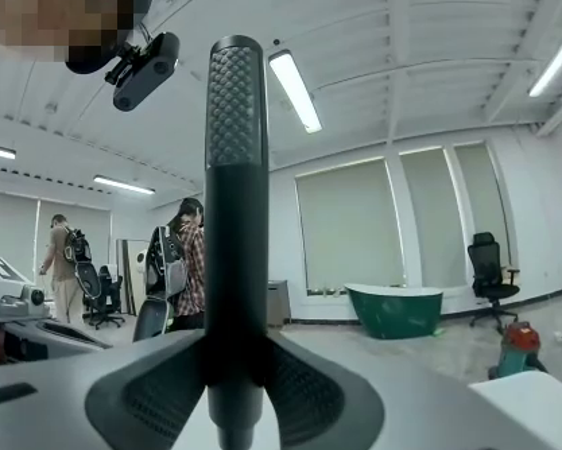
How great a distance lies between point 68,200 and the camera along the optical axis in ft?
10.201

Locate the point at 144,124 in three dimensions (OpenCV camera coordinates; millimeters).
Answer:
(-1852, -1467, 2287)

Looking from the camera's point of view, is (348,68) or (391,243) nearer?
(348,68)

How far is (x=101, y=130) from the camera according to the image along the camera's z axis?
2.055 meters

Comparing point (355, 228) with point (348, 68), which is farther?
point (355, 228)

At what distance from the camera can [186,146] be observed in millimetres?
3045

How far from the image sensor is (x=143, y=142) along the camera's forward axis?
262.2 centimetres

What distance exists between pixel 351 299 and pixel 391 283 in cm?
93.0

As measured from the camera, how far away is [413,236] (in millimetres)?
3194

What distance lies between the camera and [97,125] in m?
1.952

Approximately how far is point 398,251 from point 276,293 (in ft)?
7.055

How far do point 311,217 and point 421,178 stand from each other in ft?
6.650

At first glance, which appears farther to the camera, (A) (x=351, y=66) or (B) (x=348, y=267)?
(B) (x=348, y=267)

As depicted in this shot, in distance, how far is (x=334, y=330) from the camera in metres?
3.084

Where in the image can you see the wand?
(235, 183)

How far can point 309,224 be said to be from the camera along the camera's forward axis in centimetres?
389.1

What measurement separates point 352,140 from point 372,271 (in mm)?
2253

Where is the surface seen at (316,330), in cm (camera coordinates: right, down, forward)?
(62.3, 171.3, 315.1)
